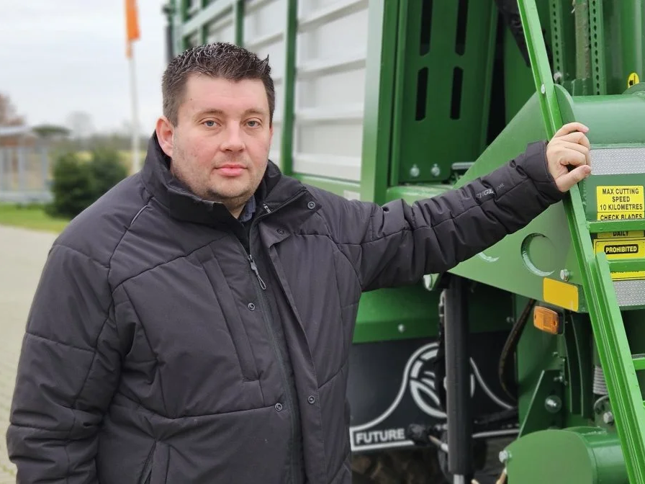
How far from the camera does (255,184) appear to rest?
2.07 meters

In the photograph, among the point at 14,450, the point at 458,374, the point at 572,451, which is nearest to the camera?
the point at 14,450

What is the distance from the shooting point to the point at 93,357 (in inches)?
76.4

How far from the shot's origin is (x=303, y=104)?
469 centimetres

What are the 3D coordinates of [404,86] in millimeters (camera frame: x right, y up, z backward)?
(285, 540, -3386)

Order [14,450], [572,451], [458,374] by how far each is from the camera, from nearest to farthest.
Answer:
1. [14,450]
2. [572,451]
3. [458,374]

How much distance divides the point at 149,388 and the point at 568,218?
3.18ft

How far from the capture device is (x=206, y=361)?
1.93 m

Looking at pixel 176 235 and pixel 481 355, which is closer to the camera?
pixel 176 235

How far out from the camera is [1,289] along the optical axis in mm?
11261

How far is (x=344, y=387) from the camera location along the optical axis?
2.19 metres

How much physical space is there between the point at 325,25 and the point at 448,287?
1.51m

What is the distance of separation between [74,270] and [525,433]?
1.75 meters

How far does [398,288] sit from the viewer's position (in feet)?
12.4

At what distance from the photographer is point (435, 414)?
148 inches

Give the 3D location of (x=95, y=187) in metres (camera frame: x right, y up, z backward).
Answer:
(-4.59, 1.10, -19.93)

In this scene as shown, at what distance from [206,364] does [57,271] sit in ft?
1.14

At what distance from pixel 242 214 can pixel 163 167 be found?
0.21 meters

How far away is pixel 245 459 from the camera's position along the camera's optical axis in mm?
1953

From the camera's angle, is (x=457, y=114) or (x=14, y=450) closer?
(x=14, y=450)

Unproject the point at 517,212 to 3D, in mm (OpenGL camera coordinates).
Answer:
(453, 68, -2244)

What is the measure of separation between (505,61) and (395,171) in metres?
0.55

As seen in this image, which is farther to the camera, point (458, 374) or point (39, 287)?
point (458, 374)
